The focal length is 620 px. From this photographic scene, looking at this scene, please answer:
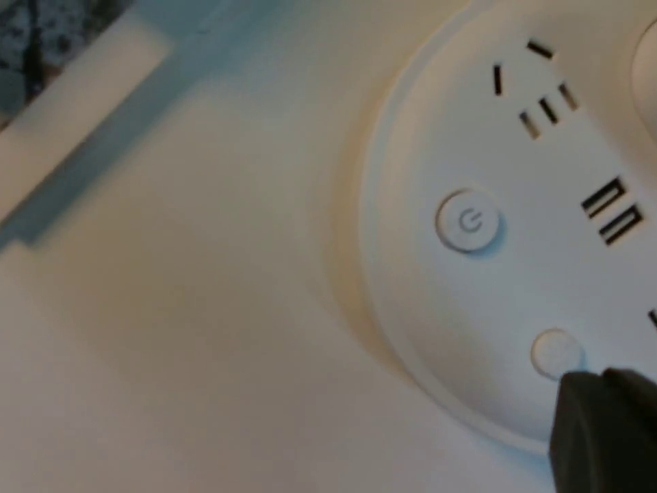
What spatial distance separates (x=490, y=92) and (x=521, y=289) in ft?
0.168

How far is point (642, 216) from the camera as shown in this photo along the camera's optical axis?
6.29 inches

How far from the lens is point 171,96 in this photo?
0.181m

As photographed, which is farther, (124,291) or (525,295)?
(124,291)

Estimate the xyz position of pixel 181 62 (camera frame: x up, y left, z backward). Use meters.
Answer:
(0.053, 0.042, -0.181)

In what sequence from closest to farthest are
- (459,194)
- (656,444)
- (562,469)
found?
(656,444) < (562,469) < (459,194)

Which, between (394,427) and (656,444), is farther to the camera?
(394,427)

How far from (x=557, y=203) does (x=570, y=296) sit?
0.080ft

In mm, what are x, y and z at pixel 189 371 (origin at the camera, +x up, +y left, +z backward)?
(-36, 40, -181)

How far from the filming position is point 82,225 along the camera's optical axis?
7.04 inches

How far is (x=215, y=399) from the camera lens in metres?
0.181

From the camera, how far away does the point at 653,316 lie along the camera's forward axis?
160mm

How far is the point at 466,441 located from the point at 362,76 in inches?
4.52

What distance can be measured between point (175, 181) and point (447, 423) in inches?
4.25

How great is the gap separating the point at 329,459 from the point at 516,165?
10.0cm

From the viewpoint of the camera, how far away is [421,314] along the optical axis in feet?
0.513

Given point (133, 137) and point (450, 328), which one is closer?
point (450, 328)

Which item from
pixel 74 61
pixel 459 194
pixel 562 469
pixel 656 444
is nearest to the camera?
pixel 656 444

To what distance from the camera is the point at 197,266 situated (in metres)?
0.181

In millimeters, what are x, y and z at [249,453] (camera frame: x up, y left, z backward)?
(-60, 23, -182)

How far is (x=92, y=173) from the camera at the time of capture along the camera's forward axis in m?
0.179

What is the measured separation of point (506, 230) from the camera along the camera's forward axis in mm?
157

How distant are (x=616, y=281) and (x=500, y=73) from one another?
0.062m
